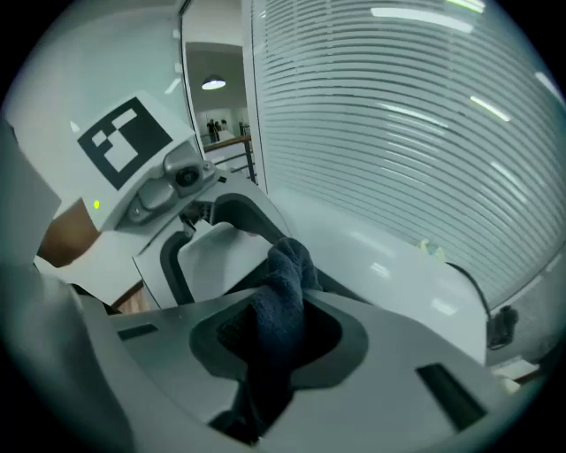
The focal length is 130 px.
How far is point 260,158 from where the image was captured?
0.513m

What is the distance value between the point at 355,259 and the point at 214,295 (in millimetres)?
163

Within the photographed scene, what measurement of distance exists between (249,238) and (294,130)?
0.376 m

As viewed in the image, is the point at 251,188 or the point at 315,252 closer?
the point at 251,188

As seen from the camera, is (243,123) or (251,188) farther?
(243,123)

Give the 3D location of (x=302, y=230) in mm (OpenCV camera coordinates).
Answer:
(26, 9, 187)

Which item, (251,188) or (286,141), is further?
(286,141)

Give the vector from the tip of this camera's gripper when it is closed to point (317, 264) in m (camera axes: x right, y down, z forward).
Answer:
(0.045, -0.007, 0.039)

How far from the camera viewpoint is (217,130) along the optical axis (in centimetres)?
234.0

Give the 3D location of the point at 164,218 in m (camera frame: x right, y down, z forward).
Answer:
(-0.092, -0.005, 0.084)

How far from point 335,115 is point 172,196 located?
1.281 ft

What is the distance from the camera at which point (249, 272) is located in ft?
0.421

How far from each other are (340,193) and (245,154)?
62.89 inches

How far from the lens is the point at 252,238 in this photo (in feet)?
0.590

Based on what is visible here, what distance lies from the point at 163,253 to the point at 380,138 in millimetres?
421

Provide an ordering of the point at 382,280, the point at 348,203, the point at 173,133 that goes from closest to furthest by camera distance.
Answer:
the point at 173,133
the point at 382,280
the point at 348,203

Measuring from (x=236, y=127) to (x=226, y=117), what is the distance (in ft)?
1.047

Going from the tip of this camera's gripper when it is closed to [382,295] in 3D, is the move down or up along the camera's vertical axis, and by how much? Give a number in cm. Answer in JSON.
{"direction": "down", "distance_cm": 2.2}

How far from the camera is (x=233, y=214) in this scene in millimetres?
158

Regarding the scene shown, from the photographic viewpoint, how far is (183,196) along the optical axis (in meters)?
0.092

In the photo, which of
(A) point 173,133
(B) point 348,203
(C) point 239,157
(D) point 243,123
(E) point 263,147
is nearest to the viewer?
(A) point 173,133

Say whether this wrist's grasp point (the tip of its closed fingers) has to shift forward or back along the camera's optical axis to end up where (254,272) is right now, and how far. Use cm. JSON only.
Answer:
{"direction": "forward", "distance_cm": 2.3}

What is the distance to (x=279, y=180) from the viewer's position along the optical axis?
1.689ft

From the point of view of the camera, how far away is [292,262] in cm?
10.5

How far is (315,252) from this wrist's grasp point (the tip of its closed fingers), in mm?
71

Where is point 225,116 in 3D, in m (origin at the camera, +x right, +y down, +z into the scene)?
(-1.234, -2.323, 2.282)

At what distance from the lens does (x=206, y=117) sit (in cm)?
207.5
